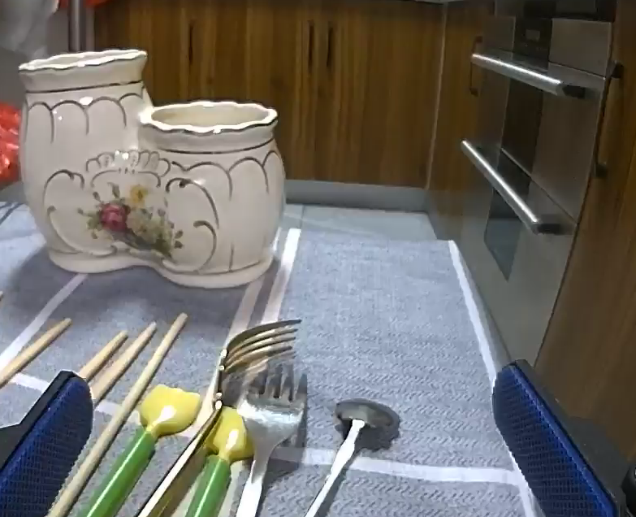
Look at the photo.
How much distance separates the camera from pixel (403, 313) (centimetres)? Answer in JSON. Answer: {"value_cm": 28.0}
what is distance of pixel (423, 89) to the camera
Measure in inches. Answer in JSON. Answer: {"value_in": 62.0}
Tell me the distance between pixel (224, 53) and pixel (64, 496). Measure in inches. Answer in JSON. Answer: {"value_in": 63.0}
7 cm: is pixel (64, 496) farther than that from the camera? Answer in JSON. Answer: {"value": true}
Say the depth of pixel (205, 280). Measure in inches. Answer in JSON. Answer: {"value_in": 11.4}
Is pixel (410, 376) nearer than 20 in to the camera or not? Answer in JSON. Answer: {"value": true}
